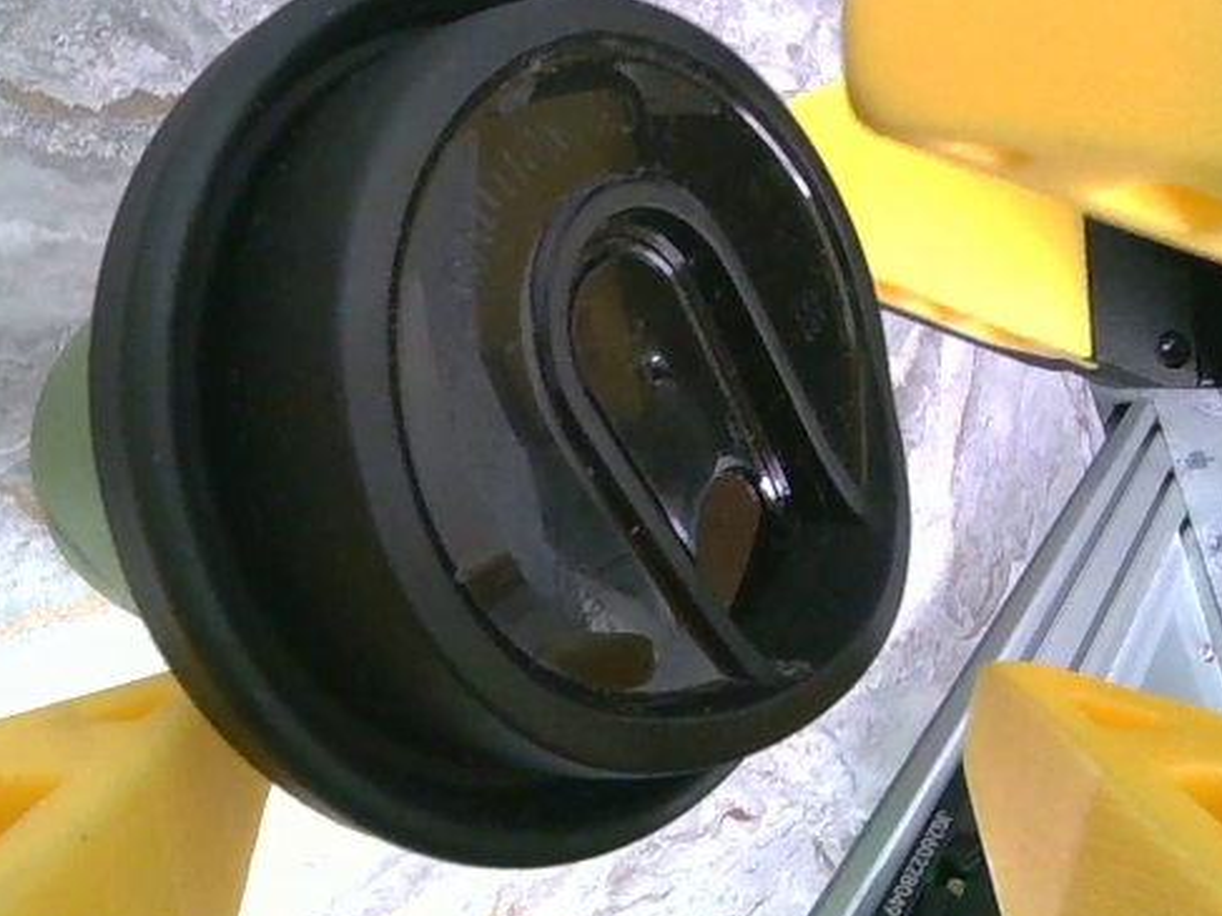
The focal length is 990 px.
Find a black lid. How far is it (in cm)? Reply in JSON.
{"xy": [555, 247], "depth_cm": 9.1}
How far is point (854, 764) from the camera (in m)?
0.313
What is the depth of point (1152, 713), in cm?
7.7
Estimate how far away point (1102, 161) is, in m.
0.078
